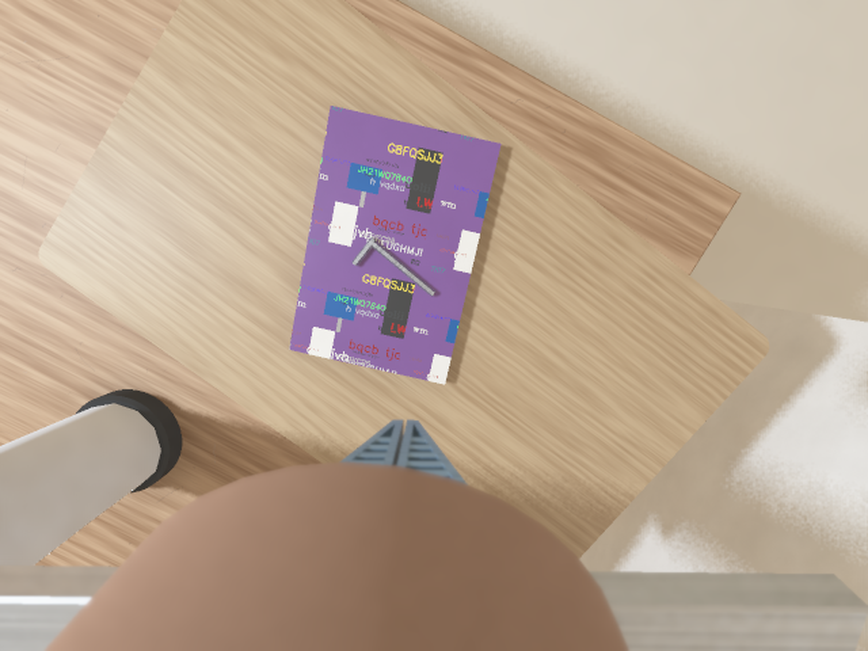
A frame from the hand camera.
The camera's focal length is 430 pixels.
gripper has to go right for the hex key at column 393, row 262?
no

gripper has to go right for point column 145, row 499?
no

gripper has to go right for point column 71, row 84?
no

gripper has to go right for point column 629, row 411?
yes

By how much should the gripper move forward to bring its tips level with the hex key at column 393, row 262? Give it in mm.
238 mm

